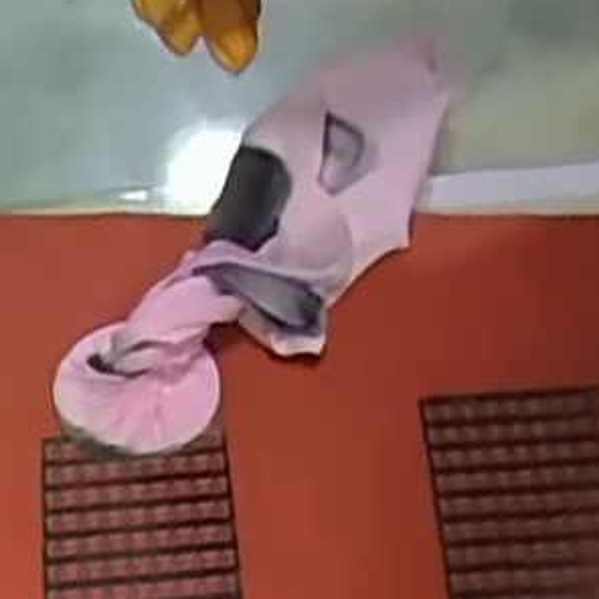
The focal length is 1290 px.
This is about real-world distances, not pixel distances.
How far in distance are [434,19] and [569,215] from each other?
0.119 m

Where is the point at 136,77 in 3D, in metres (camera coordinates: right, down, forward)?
(-0.068, -0.091, 0.546)

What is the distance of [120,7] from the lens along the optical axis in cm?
52.8

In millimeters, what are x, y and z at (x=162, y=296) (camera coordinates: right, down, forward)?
(-40, -1, 381)

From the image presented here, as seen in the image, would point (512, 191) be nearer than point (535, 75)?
Yes

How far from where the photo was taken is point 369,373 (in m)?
0.416

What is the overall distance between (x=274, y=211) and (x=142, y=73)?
0.466 ft

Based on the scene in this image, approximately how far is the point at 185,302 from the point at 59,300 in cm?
8.3

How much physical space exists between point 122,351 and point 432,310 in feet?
0.353

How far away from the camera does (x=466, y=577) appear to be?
0.364m

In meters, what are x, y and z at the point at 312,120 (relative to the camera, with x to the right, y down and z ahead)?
(0.004, -0.062, 0.467)

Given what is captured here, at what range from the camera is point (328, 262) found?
0.413m

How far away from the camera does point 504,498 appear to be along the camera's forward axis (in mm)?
381

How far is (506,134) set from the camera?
48.4 cm

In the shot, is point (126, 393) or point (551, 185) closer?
point (126, 393)

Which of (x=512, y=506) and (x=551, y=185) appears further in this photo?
(x=551, y=185)

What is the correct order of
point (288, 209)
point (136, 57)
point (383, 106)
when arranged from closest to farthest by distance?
1. point (288, 209)
2. point (383, 106)
3. point (136, 57)

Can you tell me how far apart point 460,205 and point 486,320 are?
0.046 metres

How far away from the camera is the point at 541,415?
15.67 inches

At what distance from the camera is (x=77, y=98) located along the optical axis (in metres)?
0.532

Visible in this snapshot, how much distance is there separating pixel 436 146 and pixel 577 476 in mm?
144

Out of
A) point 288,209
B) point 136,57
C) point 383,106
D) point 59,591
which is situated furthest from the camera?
point 136,57

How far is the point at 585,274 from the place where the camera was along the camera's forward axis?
1.463 feet
